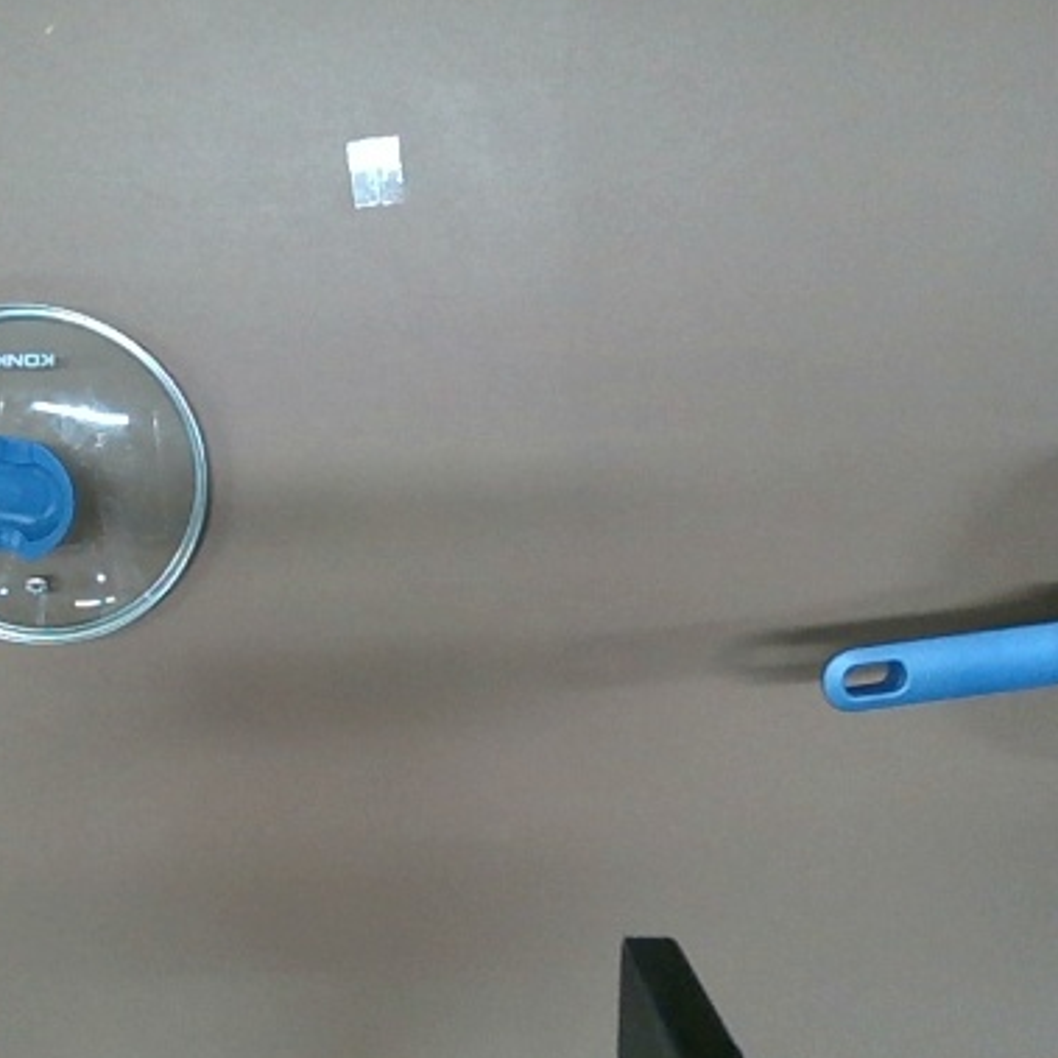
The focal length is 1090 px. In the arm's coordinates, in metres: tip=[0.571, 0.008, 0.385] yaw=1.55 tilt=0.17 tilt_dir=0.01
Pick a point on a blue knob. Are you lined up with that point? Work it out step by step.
Blue knob: at (9, 492)
Where the gripper would land: (347, 469)
Gap right in the image ≈ -0.157 m
Gap up in the image ≈ 0.001 m
Image right, in the arm's axes = (cos(yaw), sin(yaw)) = (cos(1.55), sin(1.55)) = (0.021, 1.000)
Image up, in the arm's axes = (-sin(yaw), cos(yaw)) = (-1.000, 0.021)
Move = gap right × image right + gap up × image up = -0.157 × (0.021, 1.000) + 0.001 × (-1.000, 0.021) = (-0.004, -0.157) m
Target = tip + move = (0.571, 0.008) + (-0.004, -0.157) = (0.567, -0.149) m
Length of the move = √((-0.004)² + (-0.157)²) = 0.157 m
Lined up (within 0.02 m)? 0.157 ≥ 0.02, so no
